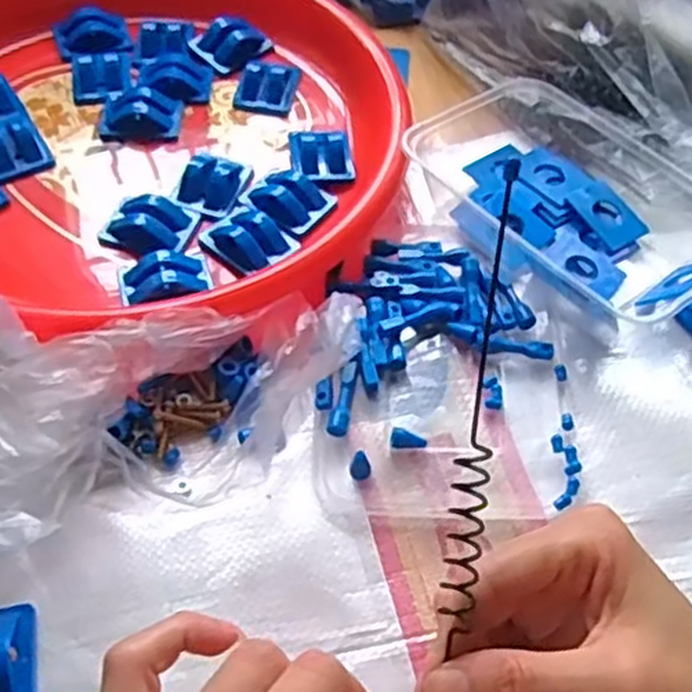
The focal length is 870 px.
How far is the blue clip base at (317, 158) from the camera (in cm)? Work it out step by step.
Edge pixels: (289, 158), (352, 158)
Actual size ≈ 3.5 cm
Size in the image = 352 − 289 = 63 px
Distance from the camera = focal length × actual size / size in the image = 870 × 3.5 / 63 = 48.3 cm
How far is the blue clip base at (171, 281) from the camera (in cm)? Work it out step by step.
Edge pixels: (119, 287), (207, 266)
Actual size ≈ 4.4 cm
Size in the image = √((207 − 119)² + (287 − 266)²) = 90 px
Distance from the camera = focal length × actual size / size in the image = 870 × 4.4 / 90 = 42.5 cm
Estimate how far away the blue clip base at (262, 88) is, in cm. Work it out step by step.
Edge pixels: (237, 82), (296, 95)
Actual size ≈ 3.6 cm
Size in the image = √((296 − 237)² + (95 − 82)²) = 60 px
Distance from the camera = focal length × actual size / size in the image = 870 × 3.6 / 60 = 52.2 cm
